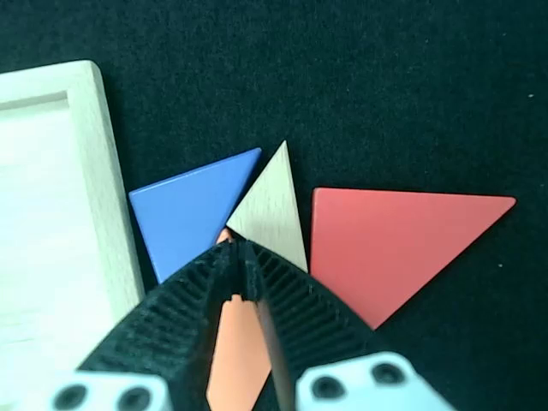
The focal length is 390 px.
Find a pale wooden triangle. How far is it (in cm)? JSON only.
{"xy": [272, 214], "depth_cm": 13.2}
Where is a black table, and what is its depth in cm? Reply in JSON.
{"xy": [384, 77], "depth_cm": 13.9}
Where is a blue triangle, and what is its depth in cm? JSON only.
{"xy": [193, 211], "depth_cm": 13.2}
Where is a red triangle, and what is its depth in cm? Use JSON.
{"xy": [384, 239], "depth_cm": 13.1}
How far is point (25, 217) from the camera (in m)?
0.139
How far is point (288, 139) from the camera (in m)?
0.139
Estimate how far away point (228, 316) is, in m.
0.133
